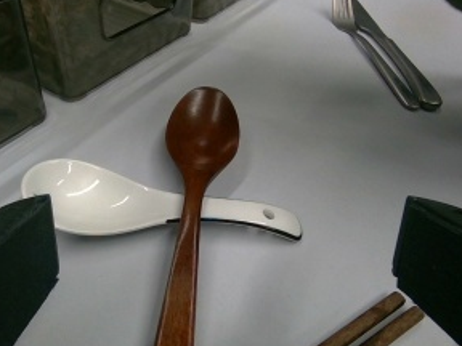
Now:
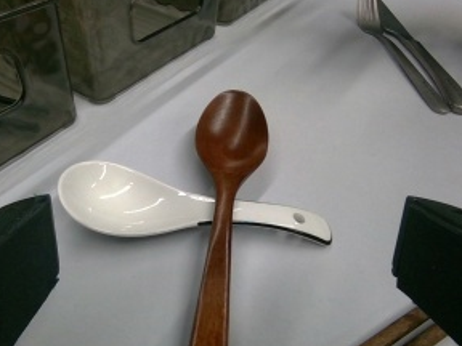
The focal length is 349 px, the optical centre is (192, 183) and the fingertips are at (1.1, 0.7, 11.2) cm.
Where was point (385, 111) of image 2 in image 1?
[358, 107]
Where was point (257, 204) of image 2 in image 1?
[228, 200]
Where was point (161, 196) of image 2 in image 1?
[128, 193]
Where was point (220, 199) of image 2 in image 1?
[189, 196]
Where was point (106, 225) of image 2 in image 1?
[71, 223]
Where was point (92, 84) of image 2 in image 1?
[62, 81]
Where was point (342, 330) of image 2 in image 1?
[310, 325]
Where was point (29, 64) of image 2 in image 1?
out of view
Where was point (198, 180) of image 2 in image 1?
[167, 177]
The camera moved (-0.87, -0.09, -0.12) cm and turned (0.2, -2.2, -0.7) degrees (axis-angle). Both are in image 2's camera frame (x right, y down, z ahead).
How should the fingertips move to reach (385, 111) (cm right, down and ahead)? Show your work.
In image 1: (358, 107)
Lens distortion: small
With the camera's turn undone = (358, 107) rotated by (-0.2, 2.2, 0.7) degrees = (376, 109)
Disparity in x = 376 - 385 = -9 px, too small to triangulate
Depth: about 26.1 cm
Right of the camera: about 14.6 cm
Down from the camera: about -5.4 cm
Offset = (right, down, depth) - fingertips = (14.6, -5.4, 26.1) - (1.1, 0.7, 11.2) = (13.5, -6.1, 14.9) cm
Between the fingers? no
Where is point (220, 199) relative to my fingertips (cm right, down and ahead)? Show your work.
In image 1: (189, 196)
Lens distortion: small
With the camera's turn undone = (189, 196) rotated by (-0.2, 2.2, 0.7) degrees = (202, 197)
Disparity in x = 202 - 220 = -18 px
Pixels from centre = 202 - 192 = 10 px
Depth = (focal length * move right - pixels from centre * move ahead) / disparity = (349 * (-0.87) - 10 * (-0.12)) / (-18) = (-303.63 - (-1.2)) / (-18) = -302.43 / (-18) = 16.8 cm
Right of the camera = (x - centre x) * depth / focal length = (220 - 192) * 16.8 / 349 = 1.3 cm
Down from the camera = (y - centre y) * depth / focal length = (199 - 183) * 16.8 / 349 = 0.8 cm
Offset = (right, down, depth) - fingertips = (1.3, 0.8, 16.8) - (1.1, 0.7, 11.2) = (0.2, 0.1, 5.6) cm
Between the fingers? no
